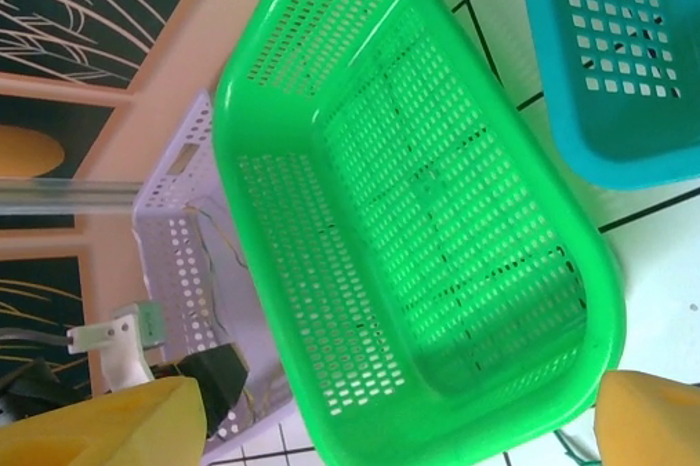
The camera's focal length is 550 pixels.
Where do I need to move, side to side and up and down, to be pointing at the teal basket @ (679, 36)? Use inches. Roughly is fine.
right: 6 / up: 1

How far in front of the tool tip does the teal basket @ (679, 36) sit along the approach axis, ignoring sideways offset? Use inches. Roughly is fine. Digits only.
9

am i left of the green basket @ (436, 281)
Yes

How far ahead of the fingertips is the green basket @ (436, 281), measured along the gripper's pointing direction? Use inches. Roughly is fine. Digits only.
11

